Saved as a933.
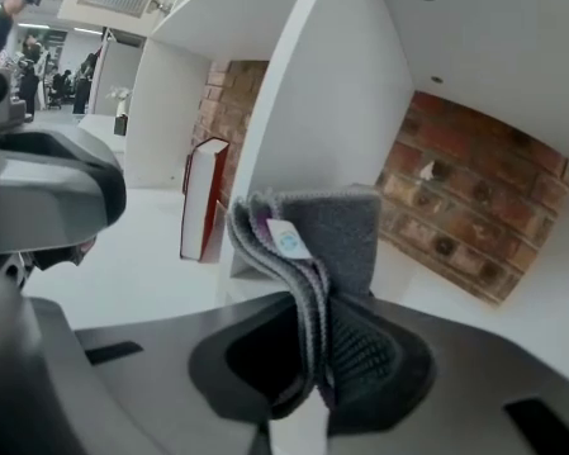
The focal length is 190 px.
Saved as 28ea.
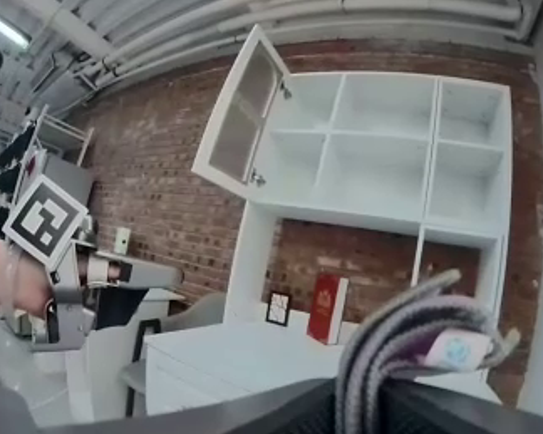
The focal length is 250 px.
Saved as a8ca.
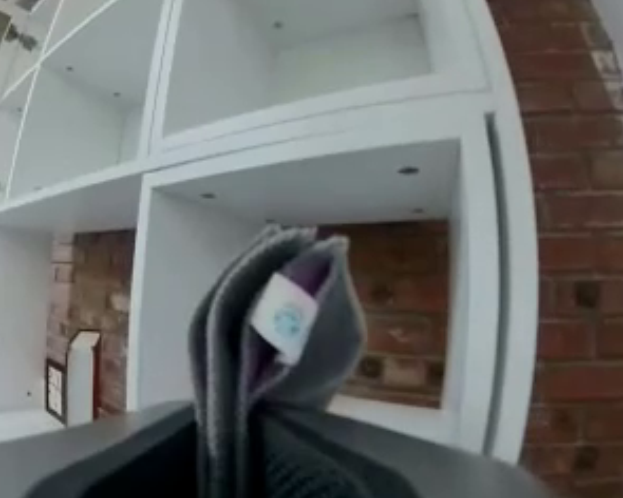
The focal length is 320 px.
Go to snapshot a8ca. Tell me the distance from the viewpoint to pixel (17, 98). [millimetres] 530
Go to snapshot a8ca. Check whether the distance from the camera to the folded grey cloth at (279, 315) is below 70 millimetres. No.
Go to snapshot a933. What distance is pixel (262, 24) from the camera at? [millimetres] 197
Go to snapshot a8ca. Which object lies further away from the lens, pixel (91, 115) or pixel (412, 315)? pixel (91, 115)
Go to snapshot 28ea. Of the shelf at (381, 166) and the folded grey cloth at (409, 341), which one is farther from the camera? shelf
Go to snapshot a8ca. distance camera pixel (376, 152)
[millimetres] 206
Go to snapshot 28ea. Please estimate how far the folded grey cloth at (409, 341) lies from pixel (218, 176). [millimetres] 909
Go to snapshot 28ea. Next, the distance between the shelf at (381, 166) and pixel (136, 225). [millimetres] 1765
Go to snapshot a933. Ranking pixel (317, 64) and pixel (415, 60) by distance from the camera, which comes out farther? pixel (415, 60)
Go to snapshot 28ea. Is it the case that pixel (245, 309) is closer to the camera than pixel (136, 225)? Yes.
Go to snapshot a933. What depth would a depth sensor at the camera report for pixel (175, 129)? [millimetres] 622
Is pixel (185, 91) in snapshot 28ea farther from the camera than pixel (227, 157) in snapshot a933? Yes.
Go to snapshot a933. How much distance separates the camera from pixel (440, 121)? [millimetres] 225
